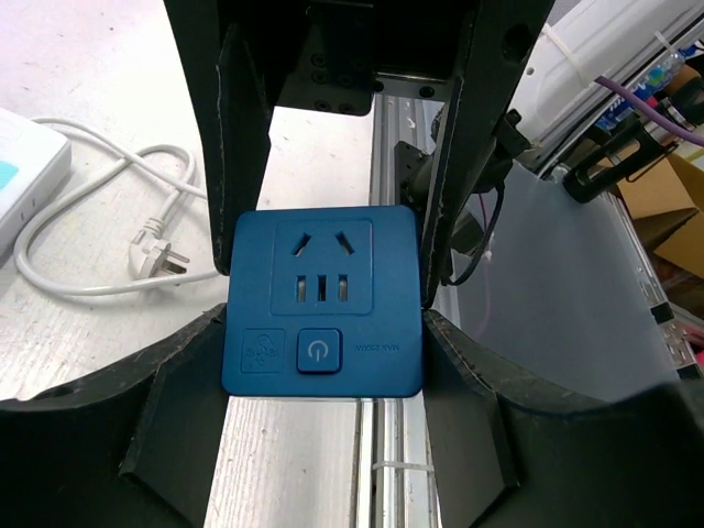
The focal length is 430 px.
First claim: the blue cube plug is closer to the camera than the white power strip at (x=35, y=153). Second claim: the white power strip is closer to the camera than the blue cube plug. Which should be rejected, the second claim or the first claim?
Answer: The second claim
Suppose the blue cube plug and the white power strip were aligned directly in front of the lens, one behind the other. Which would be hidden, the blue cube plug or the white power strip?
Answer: The white power strip
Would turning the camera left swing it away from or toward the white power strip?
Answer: Toward
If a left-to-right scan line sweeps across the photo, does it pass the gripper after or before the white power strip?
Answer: After
